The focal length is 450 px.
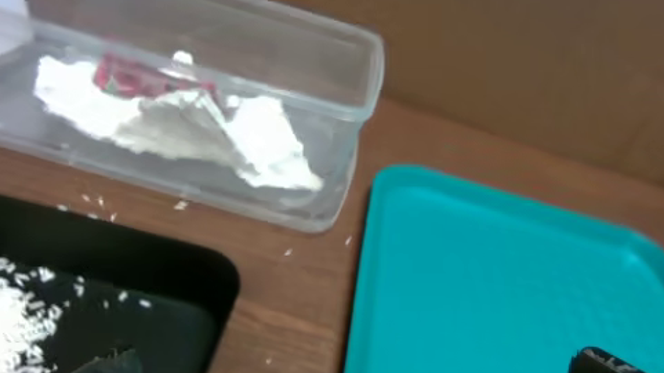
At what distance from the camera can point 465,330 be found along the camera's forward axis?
29.9 cm

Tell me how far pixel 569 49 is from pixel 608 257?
0.251 meters

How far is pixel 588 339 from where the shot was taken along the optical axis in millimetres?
318

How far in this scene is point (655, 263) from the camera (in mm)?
408

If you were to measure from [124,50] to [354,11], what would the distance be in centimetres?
32.5

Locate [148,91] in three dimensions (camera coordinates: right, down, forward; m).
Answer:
(-0.121, -0.062, 0.307)

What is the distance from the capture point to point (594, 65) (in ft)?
1.705

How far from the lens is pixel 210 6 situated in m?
0.441

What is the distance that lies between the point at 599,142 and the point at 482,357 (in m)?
0.422

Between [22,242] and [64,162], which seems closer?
[22,242]

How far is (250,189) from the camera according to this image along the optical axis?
0.347m

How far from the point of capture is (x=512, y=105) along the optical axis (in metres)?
0.568

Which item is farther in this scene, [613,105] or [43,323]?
[613,105]

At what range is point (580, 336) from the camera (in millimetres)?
319

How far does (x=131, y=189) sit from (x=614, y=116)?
1.825 feet

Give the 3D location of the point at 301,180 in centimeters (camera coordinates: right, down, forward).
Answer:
(-2.2, -0.4, 33.9)

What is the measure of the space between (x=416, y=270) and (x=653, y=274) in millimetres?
252

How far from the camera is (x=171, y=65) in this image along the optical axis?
29.1cm

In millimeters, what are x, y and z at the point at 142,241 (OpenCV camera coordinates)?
(-104, 30, 251)

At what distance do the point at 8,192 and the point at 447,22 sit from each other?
45.8 cm

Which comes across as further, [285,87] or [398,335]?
[285,87]

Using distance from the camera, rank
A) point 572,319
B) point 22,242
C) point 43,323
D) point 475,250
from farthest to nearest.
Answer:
point 475,250 > point 572,319 > point 22,242 > point 43,323

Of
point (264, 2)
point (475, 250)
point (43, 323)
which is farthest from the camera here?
point (264, 2)
